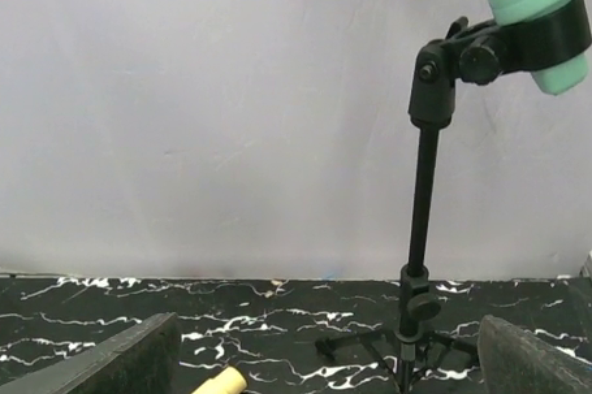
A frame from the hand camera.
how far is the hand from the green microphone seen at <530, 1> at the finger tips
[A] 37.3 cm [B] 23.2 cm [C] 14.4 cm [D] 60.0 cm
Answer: C
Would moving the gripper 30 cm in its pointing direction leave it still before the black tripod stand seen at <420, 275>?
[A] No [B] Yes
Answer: A
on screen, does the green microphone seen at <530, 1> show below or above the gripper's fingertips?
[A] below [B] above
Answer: B
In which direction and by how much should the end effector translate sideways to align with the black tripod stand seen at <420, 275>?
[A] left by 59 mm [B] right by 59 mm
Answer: B
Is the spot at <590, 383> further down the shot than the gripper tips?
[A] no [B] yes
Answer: B
